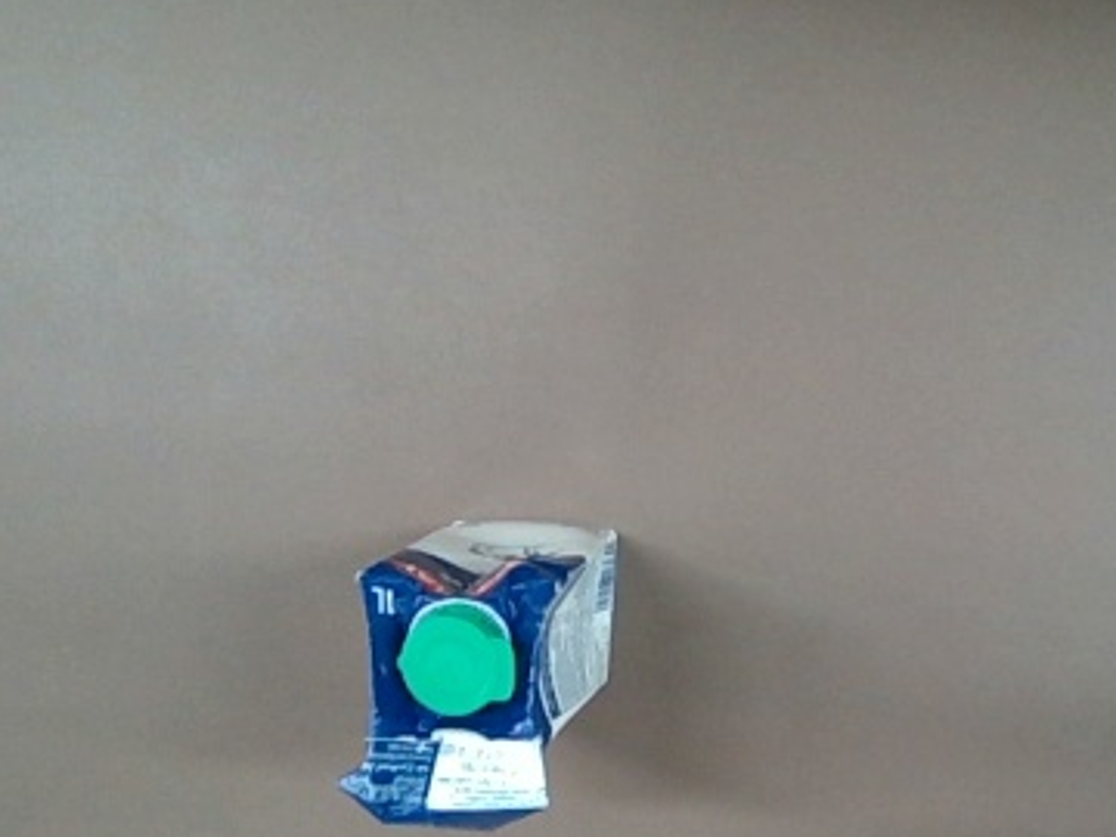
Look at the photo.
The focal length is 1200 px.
Query: Depth to the green screw cap located at x=460, y=668, please. In centimeters, please.
Result: 34.5
Query: Would you mind estimating how wide the green screw cap located at x=460, y=668 is, in centimeters?
Result: 3.3
